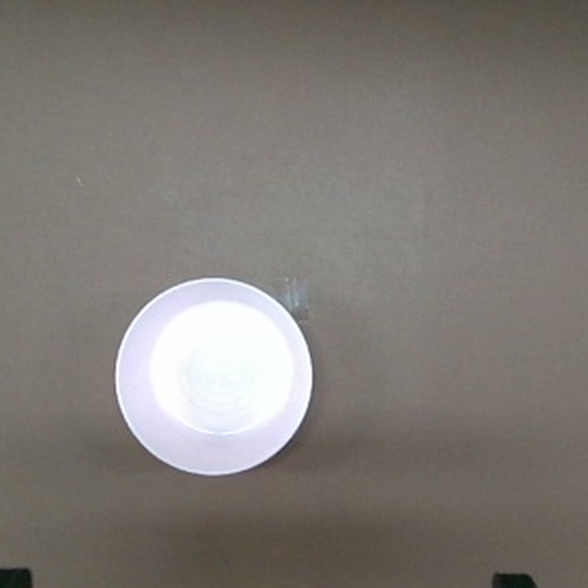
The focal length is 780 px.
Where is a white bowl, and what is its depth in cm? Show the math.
Position in the image: (213, 357)
Edge pixels: (214, 279), (214, 475)
Apparent span = 475 - 279 = 196 px
Real span ≈ 12.1 cm
Depth = focal length · real span / apparent span = 780 · 12.1 / 196 = 48.2 cm
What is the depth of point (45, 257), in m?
0.516
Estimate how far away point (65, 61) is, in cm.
51.9
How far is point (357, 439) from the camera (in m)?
0.517
